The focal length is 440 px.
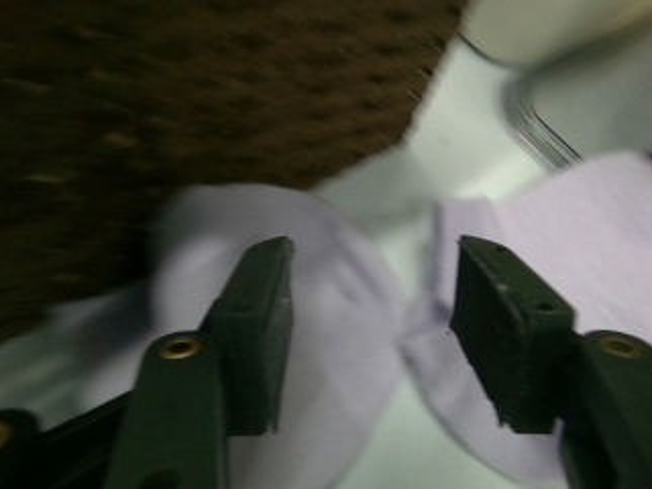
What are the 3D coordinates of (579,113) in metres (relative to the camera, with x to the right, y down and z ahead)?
(0.132, -0.069, 0.227)

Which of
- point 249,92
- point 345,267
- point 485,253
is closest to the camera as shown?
point 485,253

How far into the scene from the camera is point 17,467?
0.05m

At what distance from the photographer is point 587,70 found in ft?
0.81

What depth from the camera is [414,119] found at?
17.8 cm

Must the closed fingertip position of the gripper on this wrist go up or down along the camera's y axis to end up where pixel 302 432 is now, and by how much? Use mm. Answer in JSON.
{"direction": "down", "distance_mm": 49}

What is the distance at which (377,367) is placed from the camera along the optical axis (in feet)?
0.47

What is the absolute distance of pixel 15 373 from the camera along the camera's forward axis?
12.4 cm

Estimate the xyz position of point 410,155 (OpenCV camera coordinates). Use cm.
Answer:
(3.7, -3.9, 19.1)

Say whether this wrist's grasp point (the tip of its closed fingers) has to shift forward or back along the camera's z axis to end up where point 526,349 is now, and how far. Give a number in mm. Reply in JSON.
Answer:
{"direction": "back", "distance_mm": 47}

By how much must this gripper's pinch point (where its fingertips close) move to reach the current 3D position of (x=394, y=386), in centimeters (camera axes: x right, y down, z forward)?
(1.0, 3.9, 3.0)

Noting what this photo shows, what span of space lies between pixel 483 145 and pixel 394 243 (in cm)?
7.4

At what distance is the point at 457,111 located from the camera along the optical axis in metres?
0.21

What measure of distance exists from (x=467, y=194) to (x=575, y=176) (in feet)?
0.18

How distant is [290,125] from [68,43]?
68 mm

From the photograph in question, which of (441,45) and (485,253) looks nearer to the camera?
(485,253)

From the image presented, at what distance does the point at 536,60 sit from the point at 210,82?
0.21 m

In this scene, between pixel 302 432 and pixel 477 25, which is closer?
pixel 302 432

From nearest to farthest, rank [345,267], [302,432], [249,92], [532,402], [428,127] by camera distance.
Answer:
[532,402] → [249,92] → [302,432] → [345,267] → [428,127]

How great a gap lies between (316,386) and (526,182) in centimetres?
13.2

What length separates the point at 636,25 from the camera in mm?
284

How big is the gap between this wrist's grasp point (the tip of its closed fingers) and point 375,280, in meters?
0.04

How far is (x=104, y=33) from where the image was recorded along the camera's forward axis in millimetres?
72

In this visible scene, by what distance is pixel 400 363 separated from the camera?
146 millimetres

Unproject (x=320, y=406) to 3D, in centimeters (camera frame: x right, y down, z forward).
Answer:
(-0.2, 5.0, 13.5)

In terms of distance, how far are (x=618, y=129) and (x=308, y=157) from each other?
179 millimetres

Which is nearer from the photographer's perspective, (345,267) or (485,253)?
(485,253)
